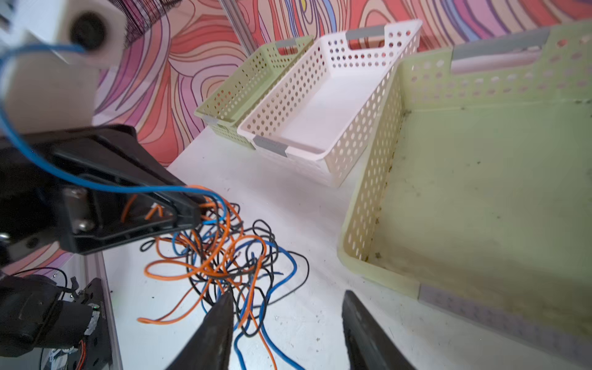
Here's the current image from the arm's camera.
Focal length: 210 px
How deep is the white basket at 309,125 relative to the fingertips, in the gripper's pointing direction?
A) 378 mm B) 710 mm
A
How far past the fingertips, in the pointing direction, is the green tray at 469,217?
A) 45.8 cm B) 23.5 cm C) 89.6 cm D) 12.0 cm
D
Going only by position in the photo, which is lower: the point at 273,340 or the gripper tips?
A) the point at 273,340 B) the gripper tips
A
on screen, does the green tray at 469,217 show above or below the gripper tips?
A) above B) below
A
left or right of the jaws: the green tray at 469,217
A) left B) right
B
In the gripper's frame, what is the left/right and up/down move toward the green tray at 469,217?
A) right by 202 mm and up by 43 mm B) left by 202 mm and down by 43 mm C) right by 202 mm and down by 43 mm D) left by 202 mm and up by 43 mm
C
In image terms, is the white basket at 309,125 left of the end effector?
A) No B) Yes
A
